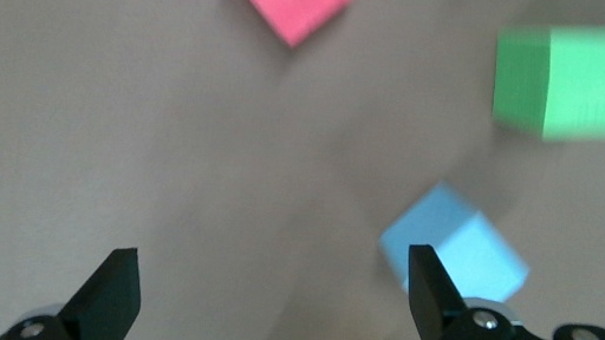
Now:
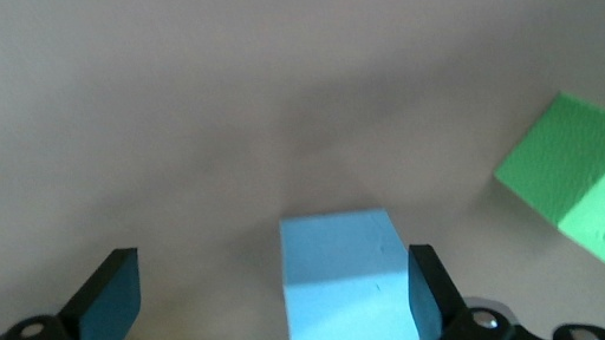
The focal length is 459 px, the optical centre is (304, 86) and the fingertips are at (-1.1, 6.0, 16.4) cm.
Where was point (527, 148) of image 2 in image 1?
[501, 79]
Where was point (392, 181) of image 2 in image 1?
[432, 161]
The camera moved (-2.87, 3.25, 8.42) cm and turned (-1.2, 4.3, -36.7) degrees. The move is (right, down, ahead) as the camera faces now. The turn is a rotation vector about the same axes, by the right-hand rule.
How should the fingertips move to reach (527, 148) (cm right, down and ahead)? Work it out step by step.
Same point in image 1: (501, 79)
Lens distortion: small
Without the rotation = (501, 79) rotated by (1.2, -4.3, 36.7) degrees = (433, 176)
Shift in x = 433 - 527 = -94 px
Pixels from centre = 433 - 304 = 129 px
Depth = (focal length * move right - pixels from centre * move ahead) / shift = (459 * (-2.87) - 129 * 8.42) / (-94) = (-1317.33 - 1086.18) / (-94) = -2403.51 / (-94) = 25.6 cm
Right of the camera: about 12.6 cm
Down from the camera: about 3.5 cm
From the fingertips = (right, down, depth) - fingertips = (12.6, 3.5, 25.6) - (-1.1, 6.0, 16.4) = (13.7, -2.5, 9.2) cm
Would closing now pinch that exact spot? no
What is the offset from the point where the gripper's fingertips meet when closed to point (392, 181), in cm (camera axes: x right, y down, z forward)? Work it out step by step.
Same point in image 1: (432, 161)
Lens distortion: small
Without the rotation = (432, 161) rotated by (1.2, -4.3, 36.7) degrees = (332, 201)
Shift in x = 332 - 392 = -60 px
Pixels from centre = 332 - 304 = 28 px
Depth = (focal length * move right - pixels from centre * move ahead) / shift = (459 * (-2.87) - 28 * 8.42) / (-60) = (-1317.33 - 235.76) / (-60) = -1553.09 / (-60) = 25.9 cm
Right of the camera = (x - centre x) * depth / focal length = (392 - 304) * 25.9 / 459 = 5.0 cm
Down from the camera = (y - centre y) * depth / focal length = (181 - 86) * 25.9 / 459 = 5.4 cm
From the fingertips = (right, down, depth) - fingertips = (5.0, 5.4, 25.9) - (-1.1, 6.0, 16.4) = (6.1, -0.6, 9.5) cm
Would closing now pinch that exact spot? no
